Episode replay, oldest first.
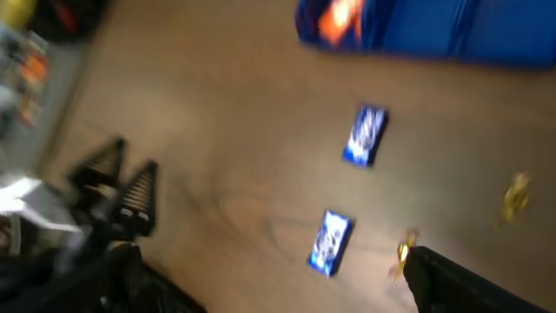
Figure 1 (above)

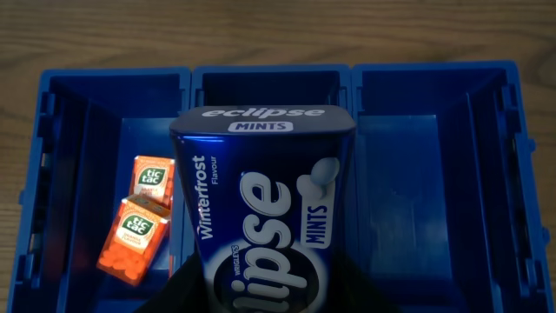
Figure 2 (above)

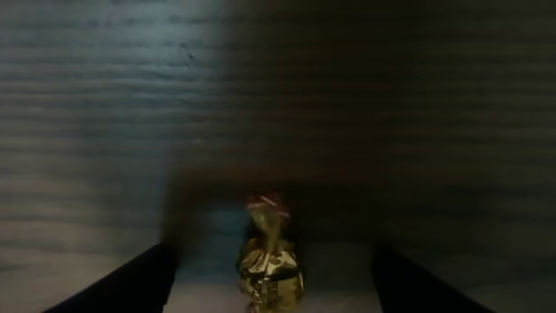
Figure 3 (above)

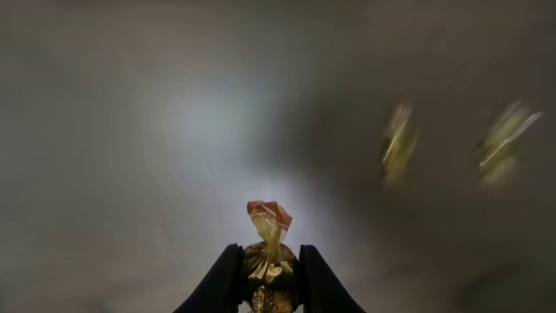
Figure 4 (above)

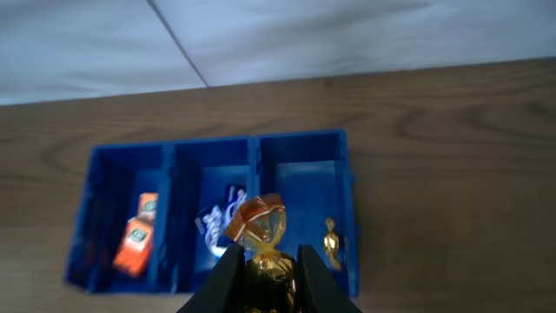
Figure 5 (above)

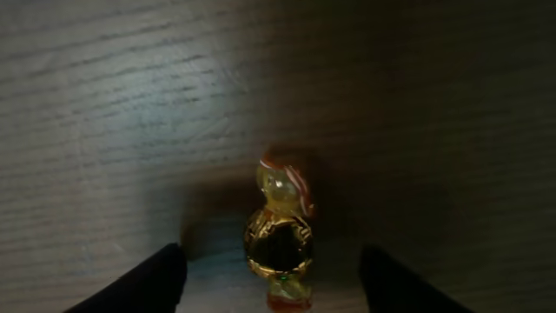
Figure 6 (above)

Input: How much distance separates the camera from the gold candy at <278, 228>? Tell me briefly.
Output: Roughly 80 millimetres from the viewpoint.
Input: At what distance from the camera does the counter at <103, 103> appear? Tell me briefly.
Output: Around 84 millimetres.
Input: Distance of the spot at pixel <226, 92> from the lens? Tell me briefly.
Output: Close to 85 millimetres.
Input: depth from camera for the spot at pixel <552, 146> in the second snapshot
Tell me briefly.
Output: Somewhere near 243 millimetres.
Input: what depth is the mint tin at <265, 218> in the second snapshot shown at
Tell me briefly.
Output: Around 63 millimetres.
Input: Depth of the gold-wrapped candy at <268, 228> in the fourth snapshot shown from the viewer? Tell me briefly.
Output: Roughly 86 millimetres from the viewpoint.
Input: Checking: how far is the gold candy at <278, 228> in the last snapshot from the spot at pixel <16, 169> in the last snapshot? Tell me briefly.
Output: About 84 millimetres apart.
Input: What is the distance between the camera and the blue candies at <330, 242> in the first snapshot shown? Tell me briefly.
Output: It's roughly 366 millimetres from the lens.
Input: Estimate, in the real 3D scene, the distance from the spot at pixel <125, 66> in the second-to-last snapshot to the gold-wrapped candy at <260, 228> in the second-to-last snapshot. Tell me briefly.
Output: ~373 millimetres
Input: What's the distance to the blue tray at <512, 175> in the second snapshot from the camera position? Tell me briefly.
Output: Estimated at 164 millimetres.
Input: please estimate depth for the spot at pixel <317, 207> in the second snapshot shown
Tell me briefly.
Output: I'd estimate 61 millimetres.
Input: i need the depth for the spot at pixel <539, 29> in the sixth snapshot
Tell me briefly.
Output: Its depth is about 84 millimetres.
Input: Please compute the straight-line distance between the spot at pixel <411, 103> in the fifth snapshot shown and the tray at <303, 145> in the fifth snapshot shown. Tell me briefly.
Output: Best guess: 173 millimetres.
